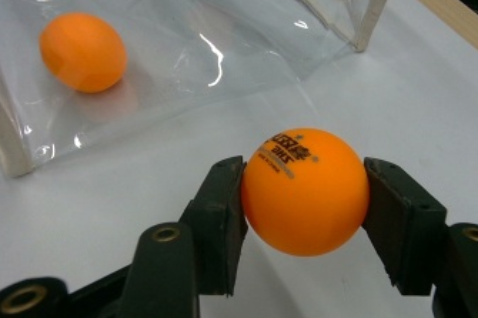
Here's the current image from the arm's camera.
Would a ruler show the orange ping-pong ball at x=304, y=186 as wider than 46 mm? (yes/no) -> No.
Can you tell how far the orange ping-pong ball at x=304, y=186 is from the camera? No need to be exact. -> 70 mm.
